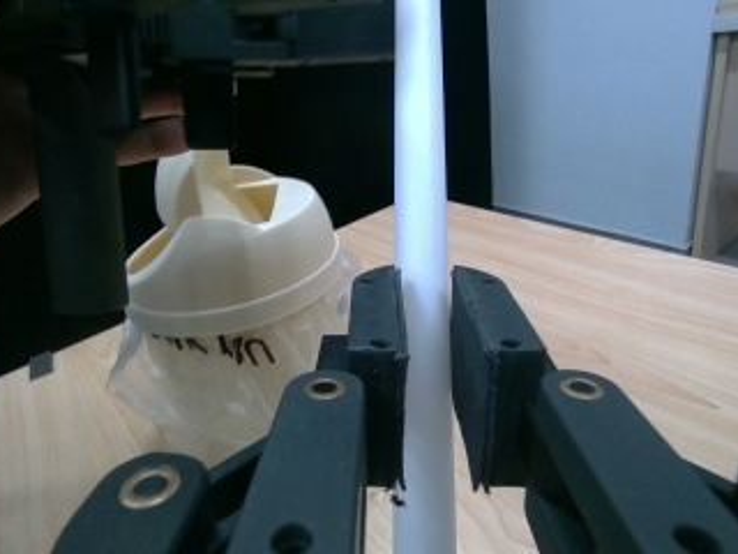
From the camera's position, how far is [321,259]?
288 millimetres

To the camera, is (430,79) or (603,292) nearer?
(430,79)

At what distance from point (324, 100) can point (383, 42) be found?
123.4 cm

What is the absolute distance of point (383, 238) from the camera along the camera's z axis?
63.9 centimetres

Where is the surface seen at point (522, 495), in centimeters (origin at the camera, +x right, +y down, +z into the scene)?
(8.7, 12.3, 28.0)

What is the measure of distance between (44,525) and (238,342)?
20.0 centimetres

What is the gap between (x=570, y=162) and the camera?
1.660m

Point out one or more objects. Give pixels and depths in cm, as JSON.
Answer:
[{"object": "straw", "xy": [423, 218], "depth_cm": 9.5}, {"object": "cup", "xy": [229, 282], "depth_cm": 25.8}]

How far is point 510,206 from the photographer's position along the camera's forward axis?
1.952 metres

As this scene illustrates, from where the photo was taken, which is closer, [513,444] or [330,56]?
[513,444]

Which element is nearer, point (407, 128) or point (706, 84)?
point (407, 128)

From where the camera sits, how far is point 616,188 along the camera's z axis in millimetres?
1569

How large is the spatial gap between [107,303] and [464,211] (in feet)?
1.747

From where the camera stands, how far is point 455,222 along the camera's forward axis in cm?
64.1

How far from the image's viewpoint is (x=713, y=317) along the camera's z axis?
0.382 meters

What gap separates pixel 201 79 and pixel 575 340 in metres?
0.325

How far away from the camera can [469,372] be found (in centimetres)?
8.2

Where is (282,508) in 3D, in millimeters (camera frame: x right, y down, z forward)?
(-8, 23, 49)
